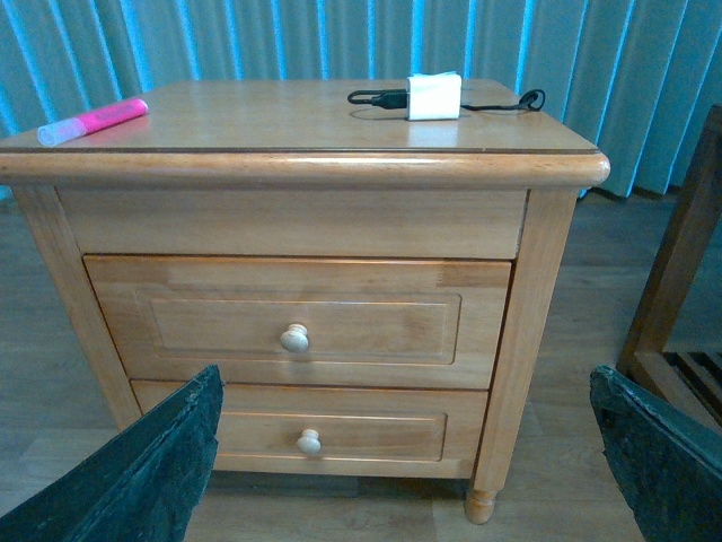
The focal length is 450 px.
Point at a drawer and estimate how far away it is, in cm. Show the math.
Location: (389, 324)
Endpoints: (106, 318), (500, 325)
Apparent size = √((500 - 106)² + (325 - 318)²) = 394 px
True size ≈ 36.8 cm
Distance from the camera = focal length · true size / apparent size = 450 · 36.8 / 394 = 42.0 cm
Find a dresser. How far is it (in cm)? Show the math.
Location: (357, 259)
Endpoints: (26, 217), (543, 324)
Apparent size = √((543 - 26)² + (324 - 217)²) = 528 px
True size ≈ 45.7 cm
Distance from the camera = focal length · true size / apparent size = 450 · 45.7 / 528 = 38.9 cm
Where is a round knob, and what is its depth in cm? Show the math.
Location: (295, 339)
Endpoints: (294, 324), (294, 352)
Apparent size = 352 - 324 = 28 px
True size ≈ 2.6 cm
Distance from the camera = focal length · true size / apparent size = 450 · 2.6 / 28 = 41.8 cm
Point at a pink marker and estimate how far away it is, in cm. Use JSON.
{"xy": [53, 134], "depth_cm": 35.3}
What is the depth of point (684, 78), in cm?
133.8
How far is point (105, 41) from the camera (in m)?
1.232
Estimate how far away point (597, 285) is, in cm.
107.8
